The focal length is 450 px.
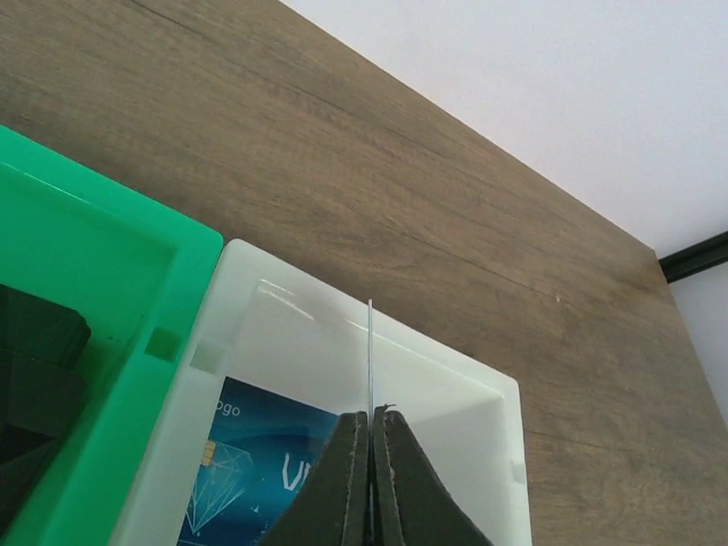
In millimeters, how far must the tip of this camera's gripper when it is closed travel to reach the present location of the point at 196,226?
69

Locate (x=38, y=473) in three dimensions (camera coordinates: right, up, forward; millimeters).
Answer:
(-91, -54, 122)

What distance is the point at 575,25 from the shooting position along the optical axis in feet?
1.158

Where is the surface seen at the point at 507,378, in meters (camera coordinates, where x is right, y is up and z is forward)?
(0.053, -0.038, 0.168)

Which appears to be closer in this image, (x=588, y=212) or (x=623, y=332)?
(x=623, y=332)

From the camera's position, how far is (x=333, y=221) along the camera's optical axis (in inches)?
10.40

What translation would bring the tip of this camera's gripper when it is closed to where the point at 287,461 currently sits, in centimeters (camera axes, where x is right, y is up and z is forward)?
(-3.2, -3.7, 7.7)

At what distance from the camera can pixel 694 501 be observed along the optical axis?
15.17 inches

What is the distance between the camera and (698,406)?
486mm

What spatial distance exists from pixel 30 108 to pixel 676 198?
0.628m

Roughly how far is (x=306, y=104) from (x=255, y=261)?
20.9 cm

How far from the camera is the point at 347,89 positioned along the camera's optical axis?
1.102 feet

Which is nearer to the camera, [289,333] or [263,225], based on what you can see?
[289,333]

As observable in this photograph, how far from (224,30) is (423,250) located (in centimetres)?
19.1

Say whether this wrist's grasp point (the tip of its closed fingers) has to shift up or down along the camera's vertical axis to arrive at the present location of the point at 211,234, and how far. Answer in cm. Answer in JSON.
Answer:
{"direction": "up", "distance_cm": 4.6}

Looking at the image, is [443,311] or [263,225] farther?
[443,311]

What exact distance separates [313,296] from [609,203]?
20.87 inches

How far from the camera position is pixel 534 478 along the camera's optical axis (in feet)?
0.897

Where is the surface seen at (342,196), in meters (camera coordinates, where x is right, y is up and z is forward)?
(-0.016, 0.050, 0.279)

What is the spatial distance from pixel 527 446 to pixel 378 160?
21.6 cm

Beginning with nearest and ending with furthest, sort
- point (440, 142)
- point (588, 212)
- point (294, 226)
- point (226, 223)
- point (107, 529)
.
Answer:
point (107, 529) → point (226, 223) → point (294, 226) → point (440, 142) → point (588, 212)

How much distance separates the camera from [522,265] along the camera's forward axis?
38.0cm

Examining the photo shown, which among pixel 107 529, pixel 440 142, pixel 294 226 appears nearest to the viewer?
pixel 107 529

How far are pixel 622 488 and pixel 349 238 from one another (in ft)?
0.907

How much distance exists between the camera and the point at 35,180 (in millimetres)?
96

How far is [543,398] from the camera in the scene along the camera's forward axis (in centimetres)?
31.5

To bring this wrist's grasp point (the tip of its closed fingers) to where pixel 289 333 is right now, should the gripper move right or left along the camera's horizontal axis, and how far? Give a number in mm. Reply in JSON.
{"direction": "left", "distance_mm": 25}
